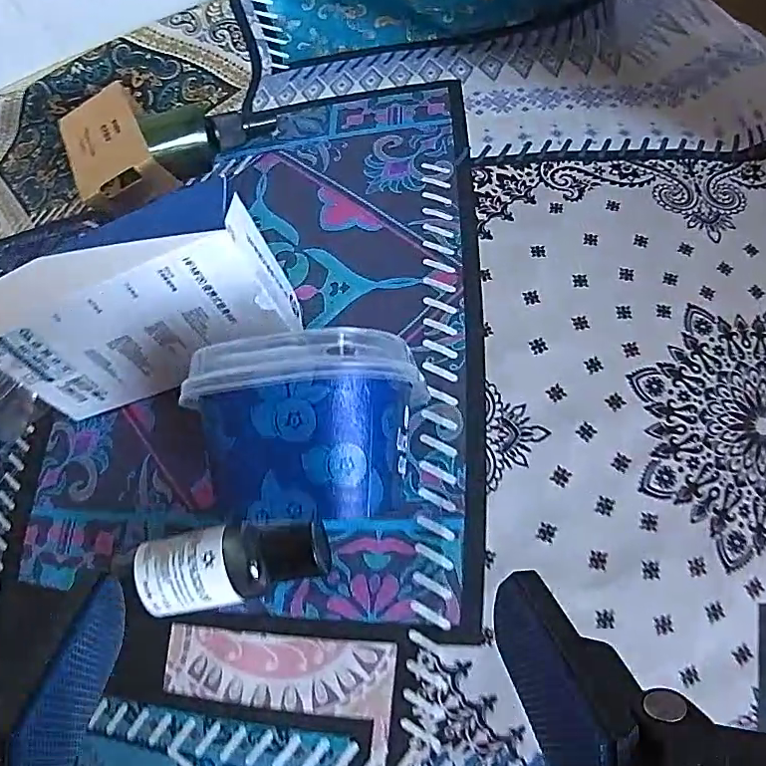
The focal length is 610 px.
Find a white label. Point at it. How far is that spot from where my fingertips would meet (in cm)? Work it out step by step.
Where the fingertips would meet: pixel (309, 595), depth: about 12.9 cm
White label: pixel (212, 565), depth: about 19.4 cm
Forward = object depth - fingertip depth = 19.4 - 12.9 = 6.5 cm
Right of the fingertips: about -3.1 cm
Down from the fingertips: about 0.8 cm
Total distance = sqrt(forward^2 + right^2 + down^2) = sqrt(6.5^2 + (-3.1)^2 + 0.8^2) = 7.2 cm
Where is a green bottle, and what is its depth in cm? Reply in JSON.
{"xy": [186, 130], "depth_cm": 28.4}
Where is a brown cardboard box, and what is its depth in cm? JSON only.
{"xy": [114, 151], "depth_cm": 26.2}
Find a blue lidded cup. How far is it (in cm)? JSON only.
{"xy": [308, 424], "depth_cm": 16.4}
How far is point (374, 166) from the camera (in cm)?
27.9
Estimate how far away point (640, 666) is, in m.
0.161
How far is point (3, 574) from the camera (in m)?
0.255
